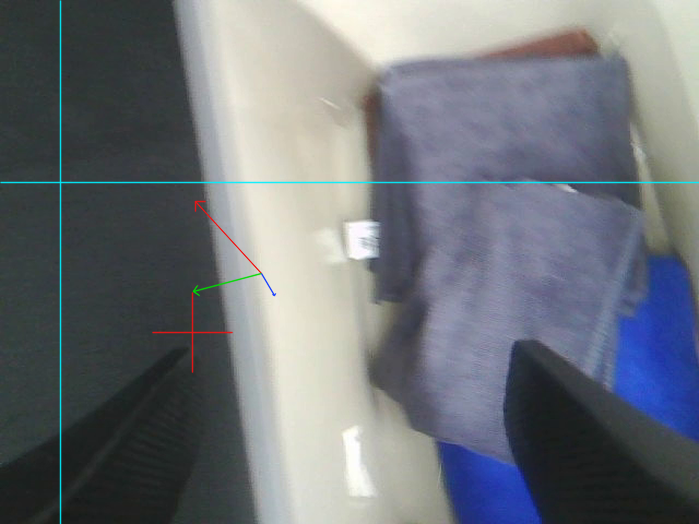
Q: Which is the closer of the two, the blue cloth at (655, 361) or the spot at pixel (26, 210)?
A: The blue cloth at (655, 361)
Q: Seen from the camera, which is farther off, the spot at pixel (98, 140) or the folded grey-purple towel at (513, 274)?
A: The spot at pixel (98, 140)
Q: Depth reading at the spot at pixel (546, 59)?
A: 37.5 cm
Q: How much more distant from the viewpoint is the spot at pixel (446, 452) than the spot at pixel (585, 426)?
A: 27.2 cm
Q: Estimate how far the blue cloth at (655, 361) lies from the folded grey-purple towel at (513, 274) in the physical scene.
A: 10.5 cm
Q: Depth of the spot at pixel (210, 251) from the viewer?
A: 42.8 cm
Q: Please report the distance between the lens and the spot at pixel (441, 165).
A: 38.8 cm
